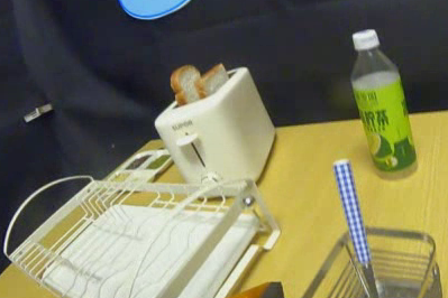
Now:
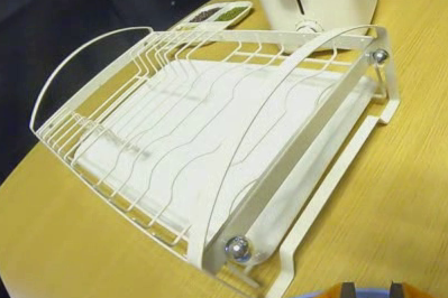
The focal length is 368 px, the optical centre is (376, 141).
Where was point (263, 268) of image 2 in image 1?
out of view
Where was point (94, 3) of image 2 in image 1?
[45, 141]
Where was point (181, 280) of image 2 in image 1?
out of view
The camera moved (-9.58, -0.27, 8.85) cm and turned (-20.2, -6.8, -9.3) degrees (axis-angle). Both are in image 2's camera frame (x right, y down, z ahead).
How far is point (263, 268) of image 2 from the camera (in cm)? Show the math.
Same point in image 1: out of view, so can't triangulate
Estimated depth ≈ 26.6 cm
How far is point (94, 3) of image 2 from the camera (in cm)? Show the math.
Same point in image 1: (45, 141)
Lens distortion: too large to triangulate
Estimated depth ≈ 78.1 cm
